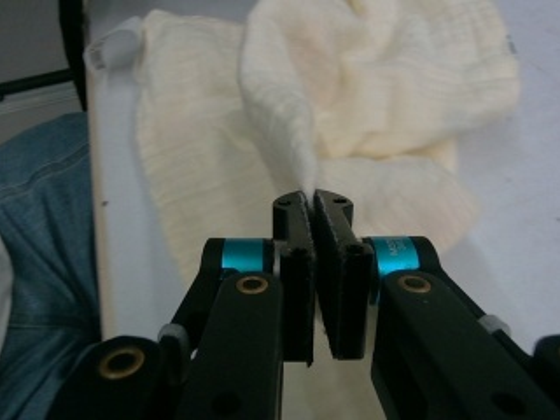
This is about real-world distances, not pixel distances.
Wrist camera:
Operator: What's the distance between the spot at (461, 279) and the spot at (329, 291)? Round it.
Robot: 9 centimetres
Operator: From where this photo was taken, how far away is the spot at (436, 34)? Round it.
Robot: 21 centimetres
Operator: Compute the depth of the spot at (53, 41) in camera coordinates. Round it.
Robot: 145 centimetres
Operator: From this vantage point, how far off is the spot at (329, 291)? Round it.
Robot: 9 centimetres
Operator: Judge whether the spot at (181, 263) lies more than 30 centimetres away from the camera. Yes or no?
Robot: No
